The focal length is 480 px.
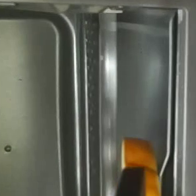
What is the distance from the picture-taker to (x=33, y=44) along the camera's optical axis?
0.459 metres

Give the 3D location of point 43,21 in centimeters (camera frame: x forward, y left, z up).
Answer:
(45.6, 4.7, 6.8)

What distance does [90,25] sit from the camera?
360 millimetres

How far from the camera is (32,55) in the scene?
461 mm

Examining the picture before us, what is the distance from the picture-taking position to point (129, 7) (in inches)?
10.08

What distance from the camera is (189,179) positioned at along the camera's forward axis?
0.939 feet

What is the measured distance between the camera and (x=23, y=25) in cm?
45.5

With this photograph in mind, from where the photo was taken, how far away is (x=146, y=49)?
1.035 feet

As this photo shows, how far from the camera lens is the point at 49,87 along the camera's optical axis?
1.539 ft

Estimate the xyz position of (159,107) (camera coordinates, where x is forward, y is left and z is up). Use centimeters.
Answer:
(30.3, -3.9, -0.6)

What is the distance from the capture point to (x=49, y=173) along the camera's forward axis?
0.483 meters
